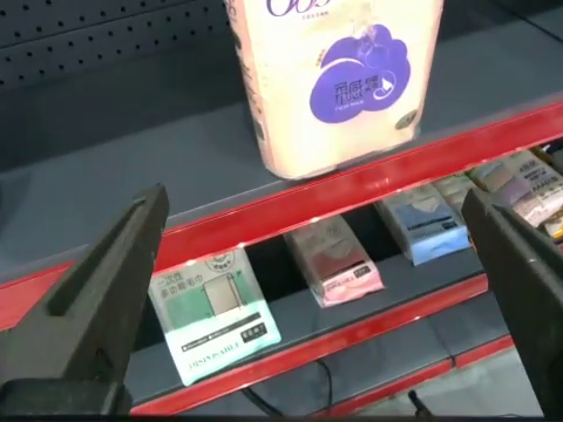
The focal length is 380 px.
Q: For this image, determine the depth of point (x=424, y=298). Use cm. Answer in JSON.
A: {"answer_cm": 68.1}
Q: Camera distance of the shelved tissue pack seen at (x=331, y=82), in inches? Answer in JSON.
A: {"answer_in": 10.7}
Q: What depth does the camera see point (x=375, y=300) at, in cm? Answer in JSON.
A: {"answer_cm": 68.8}
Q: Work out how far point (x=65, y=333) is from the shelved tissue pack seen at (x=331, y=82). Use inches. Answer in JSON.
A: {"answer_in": 9.5}
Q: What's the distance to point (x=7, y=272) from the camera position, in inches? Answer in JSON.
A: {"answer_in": 13.1}
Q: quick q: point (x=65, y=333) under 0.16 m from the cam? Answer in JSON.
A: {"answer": true}
